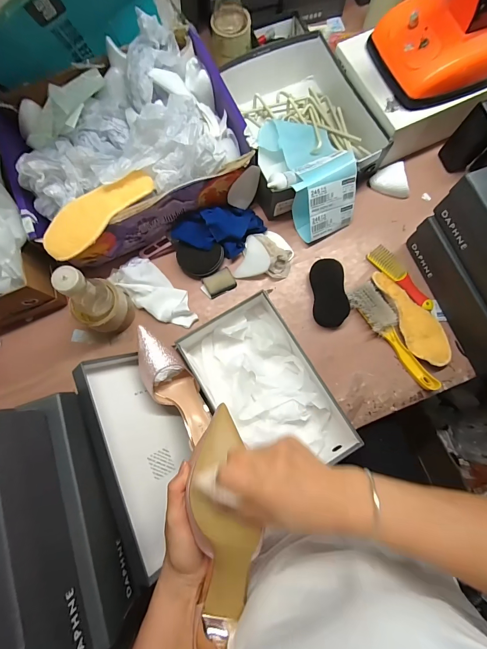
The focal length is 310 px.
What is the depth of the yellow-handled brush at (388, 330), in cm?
57.6
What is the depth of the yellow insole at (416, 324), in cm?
58.6
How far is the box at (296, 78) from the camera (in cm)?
63.7
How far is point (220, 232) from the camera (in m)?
0.572
